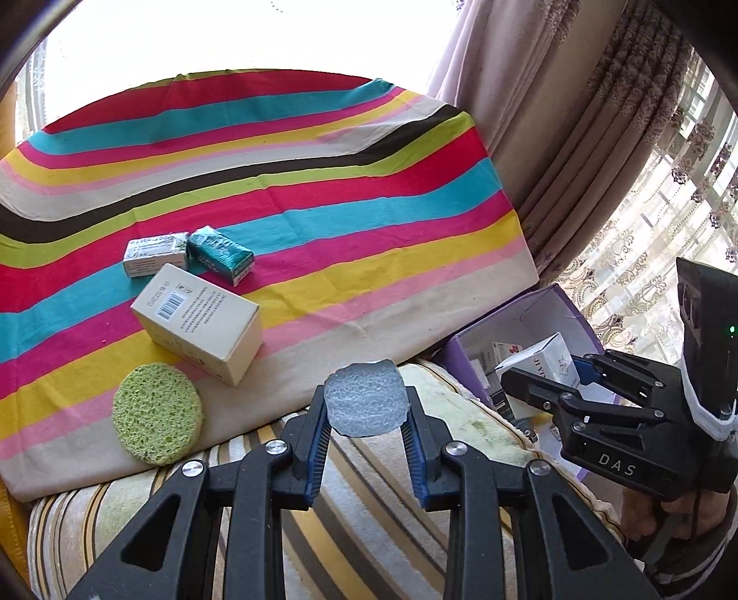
Operator: what depth is the surface at <387, 124> at
Robot: 18.4 inches, roughly.
Operator: Which one's further back, the surface at <245, 411> or the surface at <226, 363>?
Robot: the surface at <245, 411>
Operator: I'm checking: the surface at <404, 251> further than 20 inches from the camera?
Robot: no
Operator: Measure the surface at <424, 290> to the surface at <240, 466>, straight line.
Robot: Estimated: 11.1 inches.
Operator: how far away is the surface at <424, 290> from the camera in this shot
Robot: Depth: 12.5 inches.
